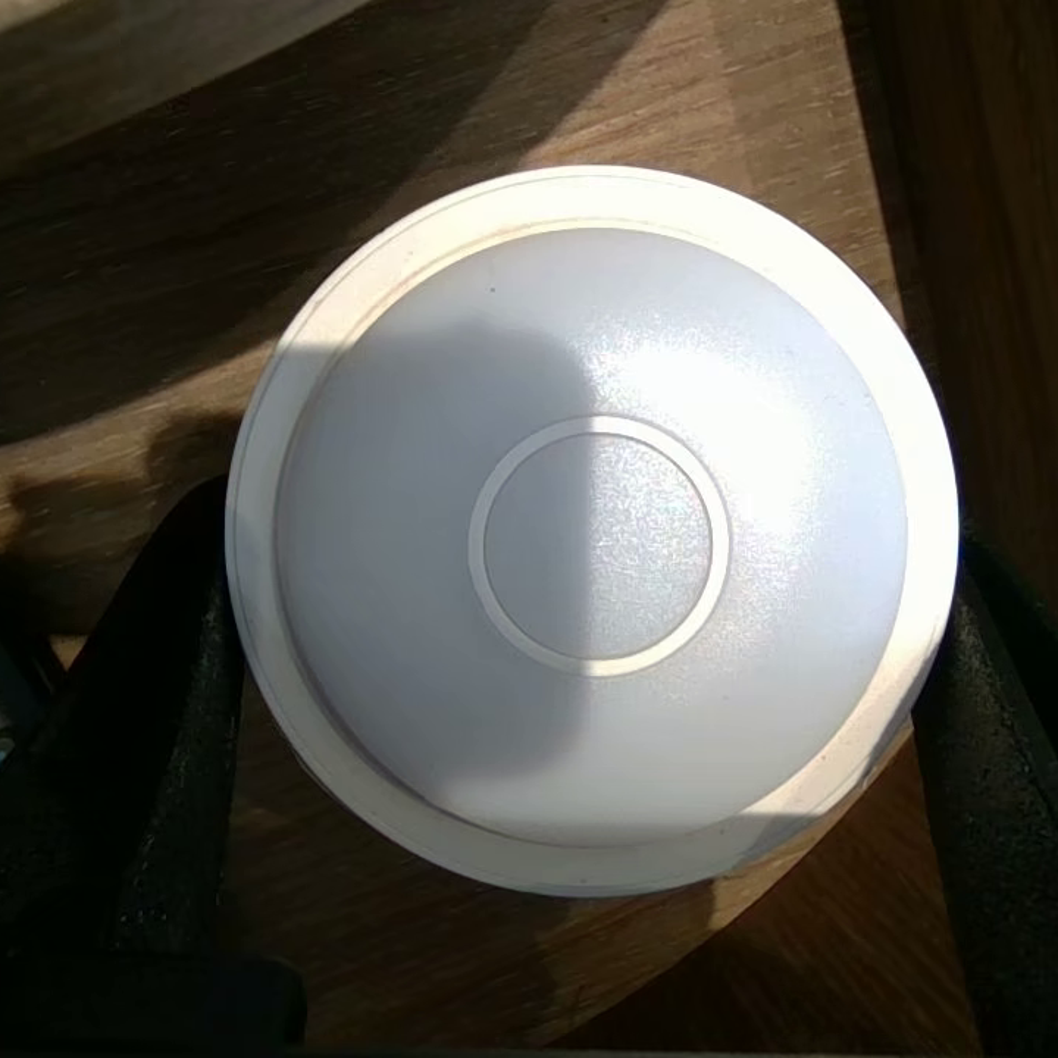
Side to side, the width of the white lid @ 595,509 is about 7 centimeters.
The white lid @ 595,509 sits 9 centimeters from the camera.
